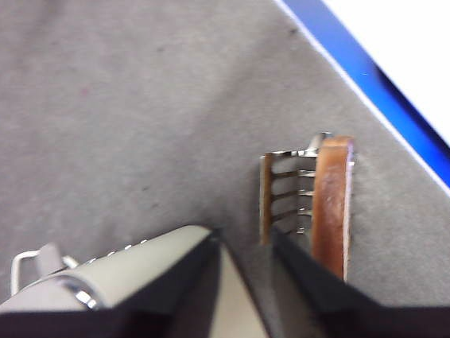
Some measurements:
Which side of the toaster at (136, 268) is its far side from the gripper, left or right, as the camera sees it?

Left.

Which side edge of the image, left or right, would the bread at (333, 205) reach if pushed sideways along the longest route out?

Left.

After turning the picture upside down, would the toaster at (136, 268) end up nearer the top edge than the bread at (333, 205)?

Yes.

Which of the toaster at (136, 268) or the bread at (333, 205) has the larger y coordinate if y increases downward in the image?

The toaster.

